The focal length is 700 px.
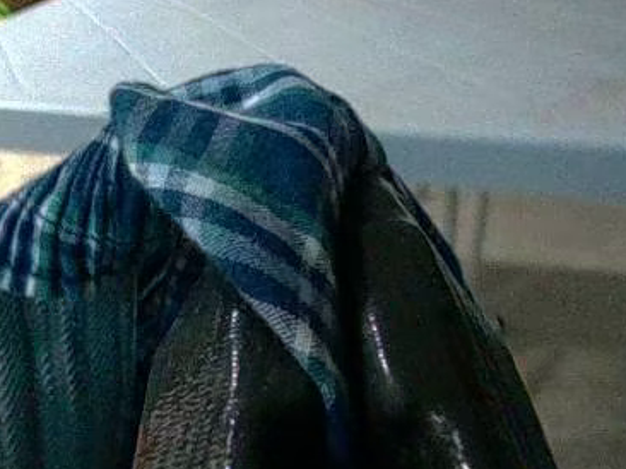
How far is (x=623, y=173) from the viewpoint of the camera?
0.46 m

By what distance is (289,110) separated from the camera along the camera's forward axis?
0.270 ft

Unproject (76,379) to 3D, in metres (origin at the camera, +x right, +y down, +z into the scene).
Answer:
(-0.031, 0.019, 0.088)

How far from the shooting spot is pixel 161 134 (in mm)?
78

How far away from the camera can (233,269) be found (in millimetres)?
69

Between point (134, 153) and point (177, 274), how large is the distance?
0.02 m

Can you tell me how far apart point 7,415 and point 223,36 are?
0.64 metres

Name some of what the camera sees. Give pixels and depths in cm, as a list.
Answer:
- plaid cloth (204, 211): 7.2 cm

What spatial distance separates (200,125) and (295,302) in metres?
0.03

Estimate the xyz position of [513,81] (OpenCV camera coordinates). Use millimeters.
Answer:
(160, -123, 559)

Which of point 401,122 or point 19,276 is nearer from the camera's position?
point 19,276

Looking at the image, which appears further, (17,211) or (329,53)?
(329,53)

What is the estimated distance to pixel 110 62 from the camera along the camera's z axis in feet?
2.06

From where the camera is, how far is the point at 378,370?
0.06m

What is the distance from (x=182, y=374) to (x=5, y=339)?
0.03 meters

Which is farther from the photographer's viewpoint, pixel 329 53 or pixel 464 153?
pixel 329 53

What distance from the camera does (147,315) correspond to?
9.0 centimetres

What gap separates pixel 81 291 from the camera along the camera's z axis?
85 millimetres
